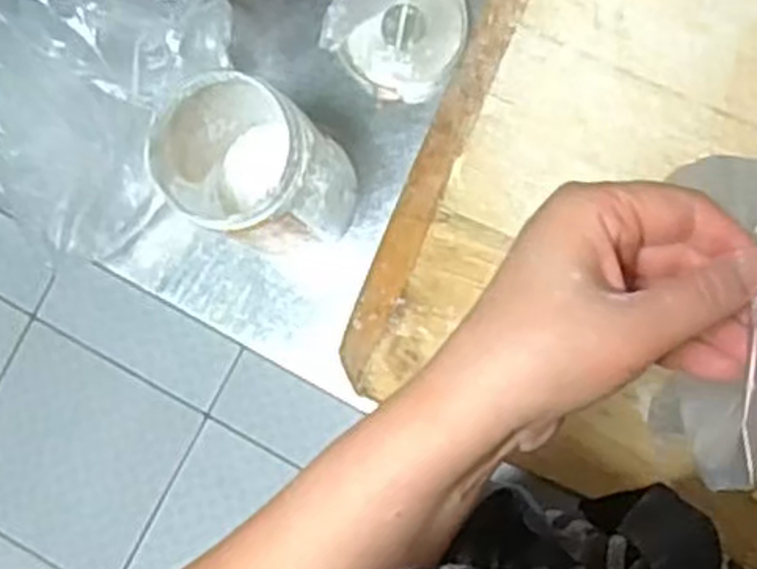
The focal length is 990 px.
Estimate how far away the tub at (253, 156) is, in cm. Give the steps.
Endpoints: (149, 164), (353, 165)
Real span ~ 11.8 cm
Span in the image = sqrt((353 - 149)**2 + (165 - 164)**2) = 204 px
Depth = focal length * real span / span in the image = 990 * 11.8 / 204 = 57.3 cm
